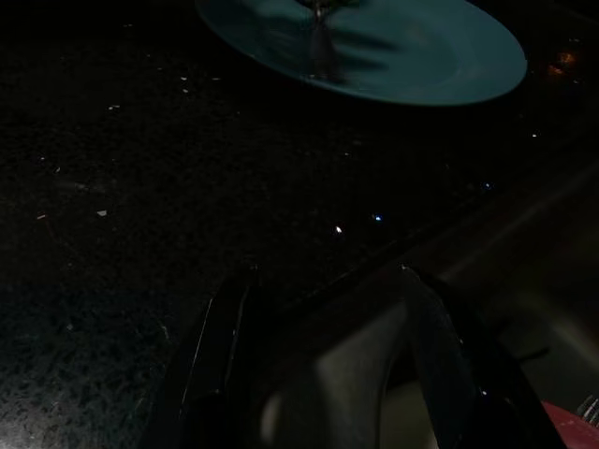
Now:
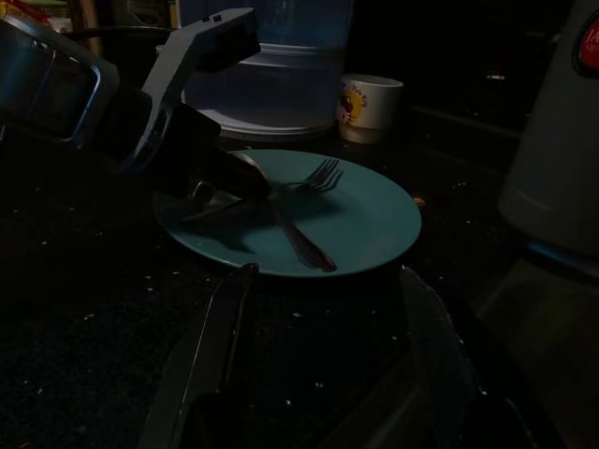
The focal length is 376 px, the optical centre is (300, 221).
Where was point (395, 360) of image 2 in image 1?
[466, 210]
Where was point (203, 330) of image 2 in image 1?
on the gripper
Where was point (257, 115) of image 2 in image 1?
out of view
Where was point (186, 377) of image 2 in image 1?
on the gripper
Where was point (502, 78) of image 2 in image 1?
out of view
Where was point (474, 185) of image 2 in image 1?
[591, 43]
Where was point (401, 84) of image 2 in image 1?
out of view
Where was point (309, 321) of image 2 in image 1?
[370, 152]
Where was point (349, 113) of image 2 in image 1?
out of view
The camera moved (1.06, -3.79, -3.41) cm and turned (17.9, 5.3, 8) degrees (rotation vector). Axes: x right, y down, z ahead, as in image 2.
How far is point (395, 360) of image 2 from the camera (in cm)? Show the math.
In image 1: (466, 210)
Lens distortion: small
With the camera's turn undone = (466, 210) rotated by (-17.9, -5.3, -8) degrees = (435, 307)
Shift in y = 307 - 360 = -53 px
Pixels from centre = 307 - 221 = 86 px
Depth = (focal length * move down - pixels from centre * move ahead) / shift = (376 * (-3.79) - 86 * (-3.41)) / (-53) = (-1425.04 - (-293.26)) / (-53) = -1131.78 / (-53) = 21.4 cm
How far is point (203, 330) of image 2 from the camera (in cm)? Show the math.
In image 1: it moves with the camera, so can't triangulate
Depth ~ 7.7 cm
